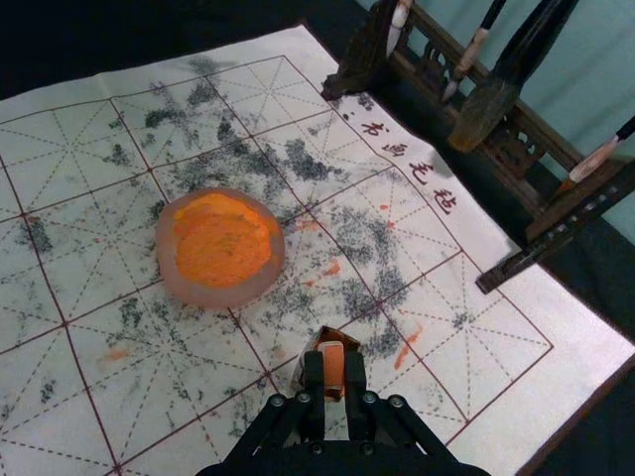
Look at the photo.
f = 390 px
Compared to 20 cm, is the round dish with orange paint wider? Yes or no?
no
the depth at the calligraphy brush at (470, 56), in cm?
29.5 cm
